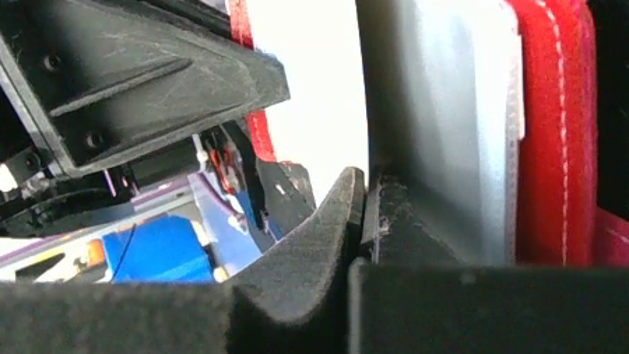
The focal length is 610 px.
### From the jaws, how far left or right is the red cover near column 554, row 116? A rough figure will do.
31 mm to the right.

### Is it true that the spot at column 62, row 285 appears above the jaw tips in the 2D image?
No.

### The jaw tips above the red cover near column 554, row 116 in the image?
No.

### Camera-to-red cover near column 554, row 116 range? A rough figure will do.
94 mm.

